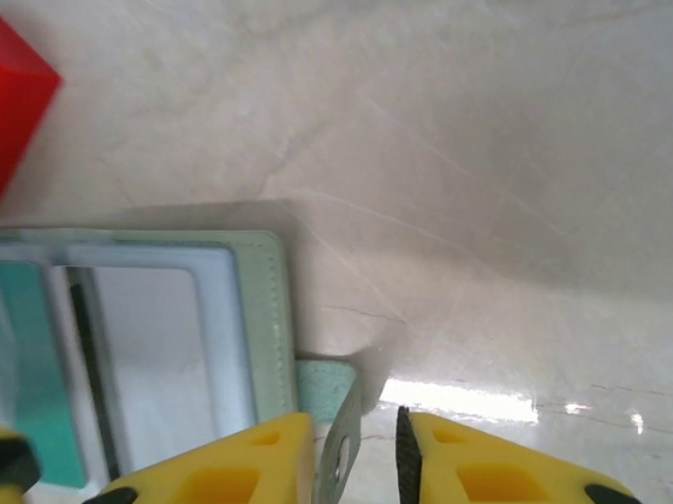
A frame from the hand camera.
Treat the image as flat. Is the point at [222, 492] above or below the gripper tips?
below
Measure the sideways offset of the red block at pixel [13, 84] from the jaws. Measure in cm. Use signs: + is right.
-9.6
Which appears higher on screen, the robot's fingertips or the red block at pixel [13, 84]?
the red block at pixel [13, 84]
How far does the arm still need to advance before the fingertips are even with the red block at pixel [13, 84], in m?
0.072
